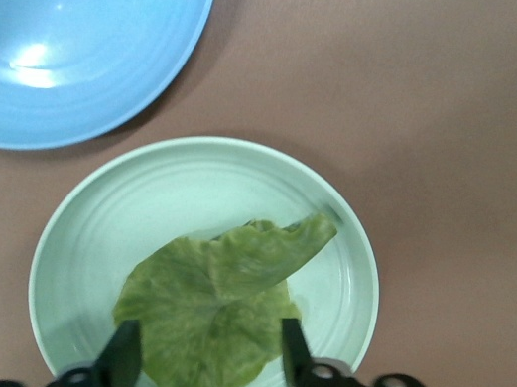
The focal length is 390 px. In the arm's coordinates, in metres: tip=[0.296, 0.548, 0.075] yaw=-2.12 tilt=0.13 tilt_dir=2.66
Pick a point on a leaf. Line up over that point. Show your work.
Leaf: at (208, 301)
Spot straight below the gripper: (215, 283)
Error right in the picture ~ -0.004 m
Error up in the picture ~ -0.013 m
Picture right, in the arm's axes = (cos(yaw), sin(yaw)) = (cos(-2.12), sin(-2.12)) = (-0.522, -0.853)
Picture up, in the arm's axes = (-sin(yaw), cos(yaw)) = (0.853, -0.522)
Move = error right * picture right + error up * picture up = -0.004 * (-0.522, -0.853) + (-0.013) * (0.853, -0.522) = (-0.009, 0.010) m
Target = tip + move = (0.296, 0.548) + (-0.009, 0.010) = (0.287, 0.558) m
Length of the move = sqrt((-0.009)**2 + 0.010**2) = 0.013 m
Lined up before moving (within 0.02 m)? 0.013 < 0.02, so yes
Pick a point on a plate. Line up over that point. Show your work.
Plate: at (197, 187)
Spot straight below the gripper: (215, 283)
Error right in the picture ~ -0.009 m
Error up in the picture ~ 0.049 m
Picture right, in the arm's axes = (cos(yaw), sin(yaw)) = (cos(-2.12), sin(-2.12)) = (-0.522, -0.853)
Picture up, in the arm's axes = (-sin(yaw), cos(yaw)) = (0.853, -0.522)
Move = error right * picture right + error up * picture up = -0.009 * (-0.522, -0.853) + 0.049 * (0.853, -0.522) = (0.046, -0.018) m
Target = tip + move = (0.296, 0.548) + (0.046, -0.018) = (0.342, 0.530) m
Length of the move = sqrt(0.046**2 + (-0.018)**2) = 0.049 m
Lined up before moving (within 0.02 m)? 0.049 >= 0.02, so no
